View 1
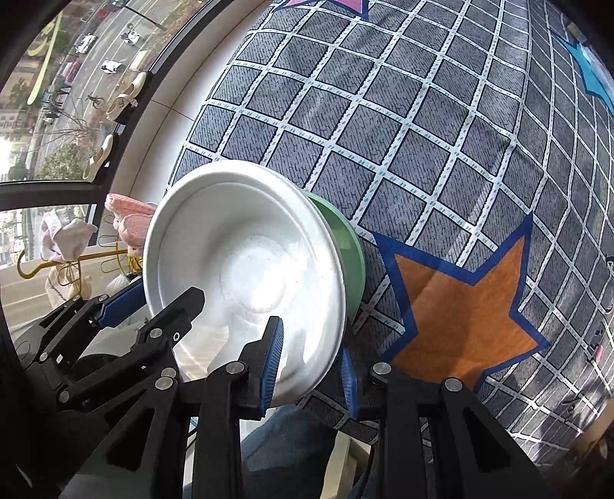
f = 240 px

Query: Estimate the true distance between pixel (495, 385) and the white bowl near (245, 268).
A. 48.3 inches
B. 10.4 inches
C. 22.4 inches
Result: B
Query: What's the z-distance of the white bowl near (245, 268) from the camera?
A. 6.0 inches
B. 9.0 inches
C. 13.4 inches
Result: A
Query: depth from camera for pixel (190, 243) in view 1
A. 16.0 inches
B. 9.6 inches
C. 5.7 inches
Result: C
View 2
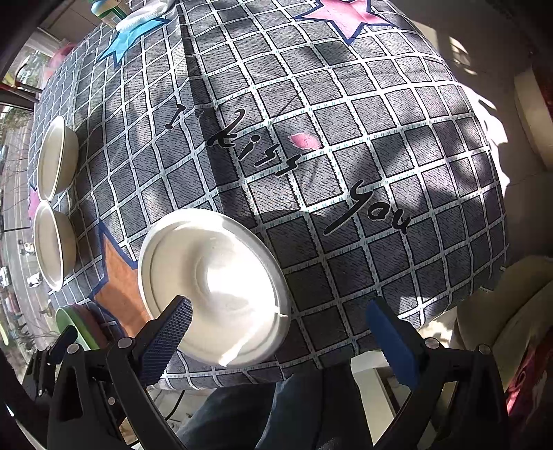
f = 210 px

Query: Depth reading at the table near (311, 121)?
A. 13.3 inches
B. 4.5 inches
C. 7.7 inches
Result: C
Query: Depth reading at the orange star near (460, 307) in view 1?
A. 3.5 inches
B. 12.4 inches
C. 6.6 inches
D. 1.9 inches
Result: C
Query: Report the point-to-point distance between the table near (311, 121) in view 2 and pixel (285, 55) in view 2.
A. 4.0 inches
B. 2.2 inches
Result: A
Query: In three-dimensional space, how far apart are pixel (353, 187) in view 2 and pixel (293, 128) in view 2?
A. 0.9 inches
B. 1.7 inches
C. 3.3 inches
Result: C
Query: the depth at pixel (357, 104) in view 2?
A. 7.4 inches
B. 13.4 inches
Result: A
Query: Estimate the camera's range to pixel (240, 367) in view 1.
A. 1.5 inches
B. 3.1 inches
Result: B
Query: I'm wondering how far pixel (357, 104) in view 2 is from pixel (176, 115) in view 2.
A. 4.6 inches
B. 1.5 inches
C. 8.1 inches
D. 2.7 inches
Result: C
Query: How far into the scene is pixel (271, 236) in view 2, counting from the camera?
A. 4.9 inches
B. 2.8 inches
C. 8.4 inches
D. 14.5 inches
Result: C
